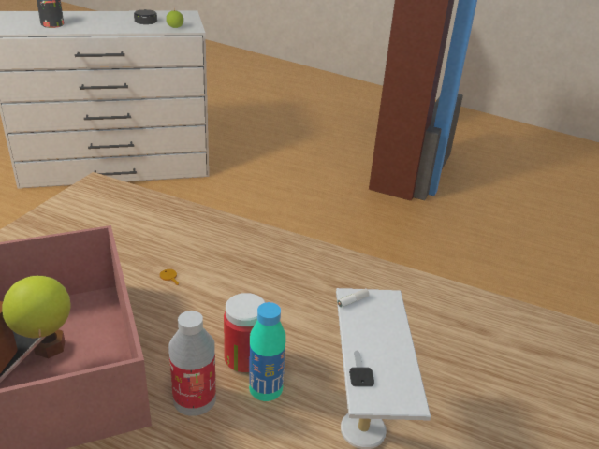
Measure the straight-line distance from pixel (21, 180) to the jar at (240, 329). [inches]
73.5
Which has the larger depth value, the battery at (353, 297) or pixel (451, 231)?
pixel (451, 231)
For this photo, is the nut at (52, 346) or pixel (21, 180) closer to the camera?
nut at (52, 346)
